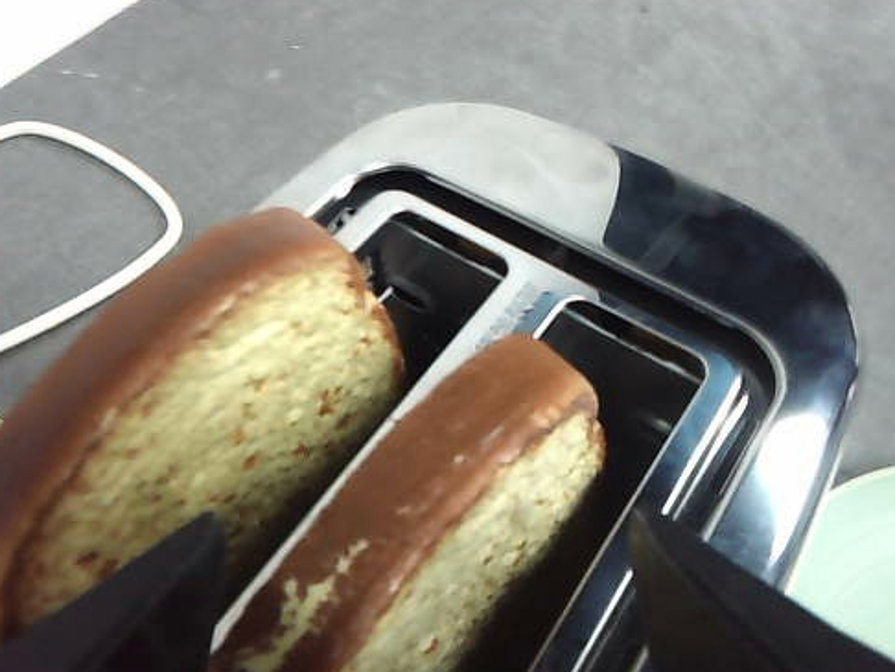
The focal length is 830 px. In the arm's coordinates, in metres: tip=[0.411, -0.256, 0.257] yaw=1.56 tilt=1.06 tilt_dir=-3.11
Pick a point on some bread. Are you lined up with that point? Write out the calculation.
Bread: at (417, 597)
Going straight down, the gripper lands at: (438, 540)
Error right in the picture ≈ -0.004 m
Error up in the picture ≈ -0.006 m
Picture right, in the arm's axes = (cos(yaw), sin(yaw)) = (cos(1.56), sin(1.56)) = (0.011, 1.000)
Picture up, in the arm's axes = (-sin(yaw), cos(yaw)) = (-1.000, 0.011)
Move = error right × picture right + error up × picture up = -0.004 × (0.011, 1.000) + (-0.006) × (-1.000, 0.011) = (0.006, -0.004) m
Target = tip + move = (0.411, -0.256) + (0.006, -0.004) = (0.417, -0.260) m
Distance to move = √(0.006² + (-0.004)²) = 0.007 m
Lined up (within 0.02 m)? 0.007 < 0.02, so yes
